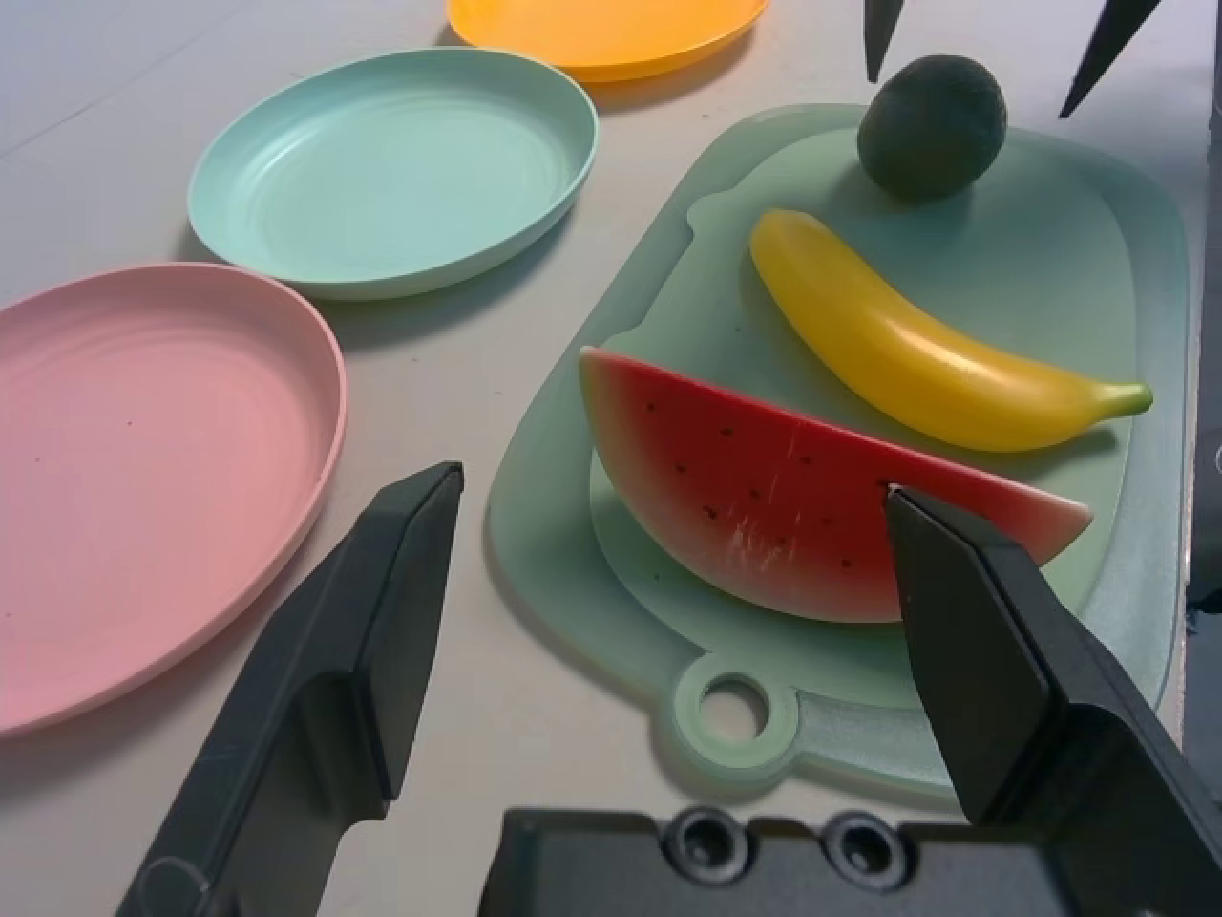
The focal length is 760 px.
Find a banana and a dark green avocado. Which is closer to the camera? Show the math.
Banana: at (974, 396), depth ~ 22.6 cm
Dark green avocado: at (930, 134), depth ~ 30.1 cm
Comparison: 22.6 < 30.1
Answer: banana
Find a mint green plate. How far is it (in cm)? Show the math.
Pixel: (396, 172)
Edge pixels: (189, 216), (596, 135)
Size in pixels = sqrt((596 - 189)**2 + (216 - 135)**2) = 415 px
True size ~ 18.1 cm
Depth = focal length * true size / size in pixels = 760 * 18.1 / 415 = 33.1 cm
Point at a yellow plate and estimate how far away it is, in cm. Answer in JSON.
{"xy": [608, 39], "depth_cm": 43.4}
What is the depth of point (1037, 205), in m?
0.317
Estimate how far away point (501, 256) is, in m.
0.303
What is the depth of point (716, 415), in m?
0.183
